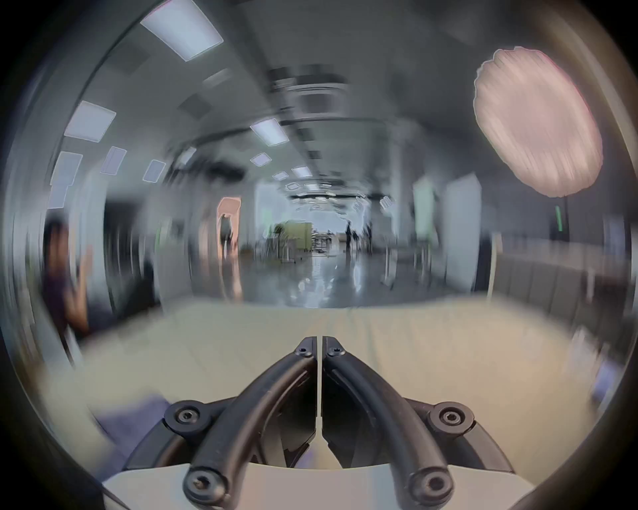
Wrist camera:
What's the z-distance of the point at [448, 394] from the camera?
0.305 m

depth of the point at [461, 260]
2.604 m

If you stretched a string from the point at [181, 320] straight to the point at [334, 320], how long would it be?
0.834 m

